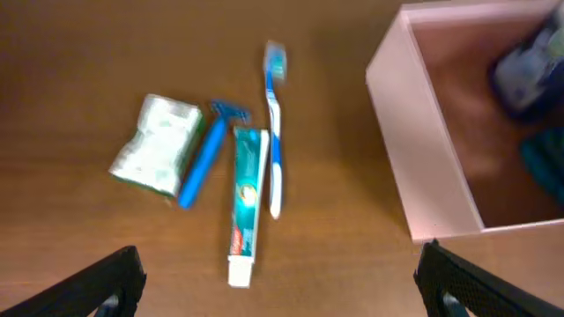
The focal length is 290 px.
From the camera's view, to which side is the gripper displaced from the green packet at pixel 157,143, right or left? right
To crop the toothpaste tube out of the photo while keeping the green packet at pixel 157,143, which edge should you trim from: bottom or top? bottom
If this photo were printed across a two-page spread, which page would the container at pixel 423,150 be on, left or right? right
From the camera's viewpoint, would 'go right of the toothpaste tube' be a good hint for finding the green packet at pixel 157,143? no
